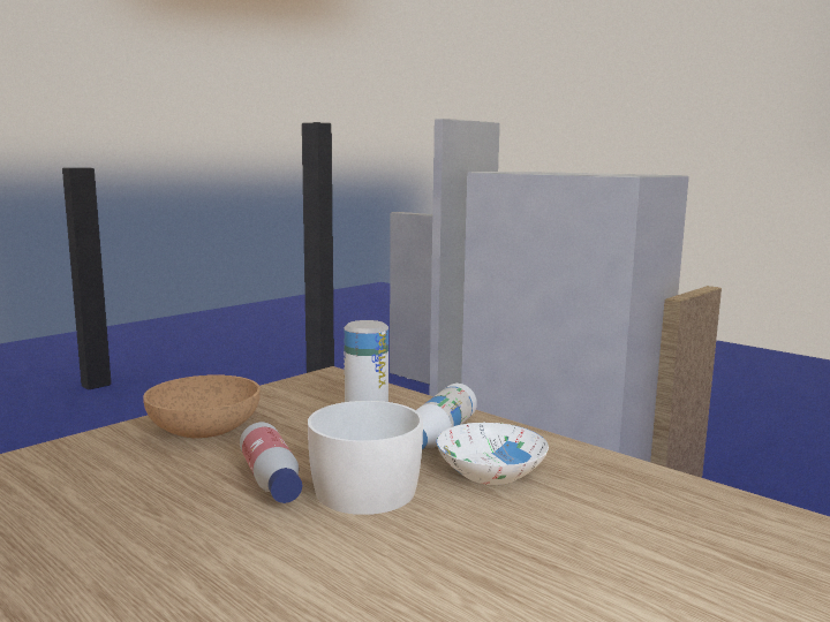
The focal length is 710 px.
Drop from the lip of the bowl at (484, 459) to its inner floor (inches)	1.1 inches
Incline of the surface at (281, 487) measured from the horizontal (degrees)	90 deg
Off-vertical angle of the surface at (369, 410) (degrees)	0 deg
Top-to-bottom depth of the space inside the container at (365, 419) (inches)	2.6 inches
